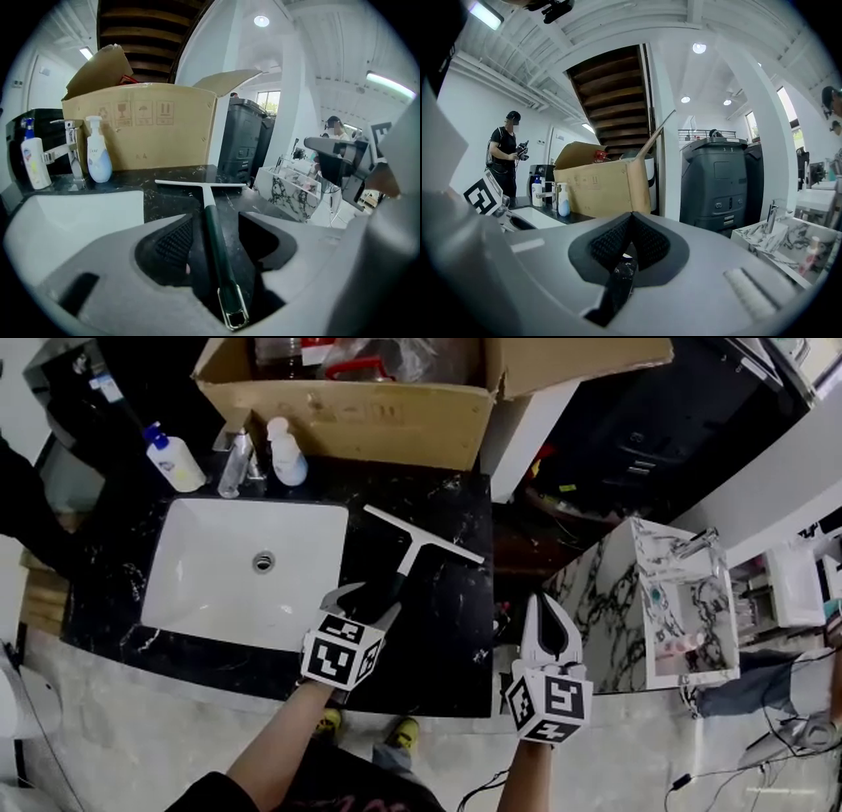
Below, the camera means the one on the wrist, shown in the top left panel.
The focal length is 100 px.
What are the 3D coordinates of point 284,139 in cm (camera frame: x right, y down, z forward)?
(79.7, -30.3, 93.9)

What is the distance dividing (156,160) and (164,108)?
0.168 m

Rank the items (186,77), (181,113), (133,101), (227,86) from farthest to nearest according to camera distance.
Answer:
(186,77) > (227,86) > (181,113) > (133,101)

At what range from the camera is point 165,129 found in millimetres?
273

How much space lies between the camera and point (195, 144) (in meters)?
0.353

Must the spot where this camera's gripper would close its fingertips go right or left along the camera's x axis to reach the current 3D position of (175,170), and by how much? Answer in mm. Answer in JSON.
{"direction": "left", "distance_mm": 136}

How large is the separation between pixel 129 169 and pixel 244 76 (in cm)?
56.3

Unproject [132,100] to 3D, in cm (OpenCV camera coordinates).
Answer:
(-20.7, -17.3, 18.5)

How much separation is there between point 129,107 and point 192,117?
18.3cm

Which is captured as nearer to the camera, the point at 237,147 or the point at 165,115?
the point at 165,115

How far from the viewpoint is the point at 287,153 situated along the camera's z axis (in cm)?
94.1

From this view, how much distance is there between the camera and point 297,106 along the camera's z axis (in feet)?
2.460

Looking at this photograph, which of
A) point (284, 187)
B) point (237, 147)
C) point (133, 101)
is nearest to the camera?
point (133, 101)

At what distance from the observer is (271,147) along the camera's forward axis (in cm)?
108.6

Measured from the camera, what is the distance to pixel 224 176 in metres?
0.349

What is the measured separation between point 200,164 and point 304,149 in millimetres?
5818

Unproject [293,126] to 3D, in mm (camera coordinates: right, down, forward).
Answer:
(853, -429, 839)

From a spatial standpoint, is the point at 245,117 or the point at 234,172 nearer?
the point at 245,117

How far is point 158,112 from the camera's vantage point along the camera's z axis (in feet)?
0.774

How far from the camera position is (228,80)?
354mm

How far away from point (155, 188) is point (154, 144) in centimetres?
14.1

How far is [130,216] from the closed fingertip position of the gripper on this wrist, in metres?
0.168

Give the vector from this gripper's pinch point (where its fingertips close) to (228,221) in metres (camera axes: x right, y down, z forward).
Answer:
(0.024, 0.051, 0.063)

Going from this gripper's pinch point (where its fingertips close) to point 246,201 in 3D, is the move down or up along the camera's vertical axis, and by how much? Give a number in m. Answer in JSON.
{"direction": "down", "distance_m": 0.034}

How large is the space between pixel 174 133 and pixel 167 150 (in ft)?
0.208

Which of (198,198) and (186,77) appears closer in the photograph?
(198,198)

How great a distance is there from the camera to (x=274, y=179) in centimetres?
60.6
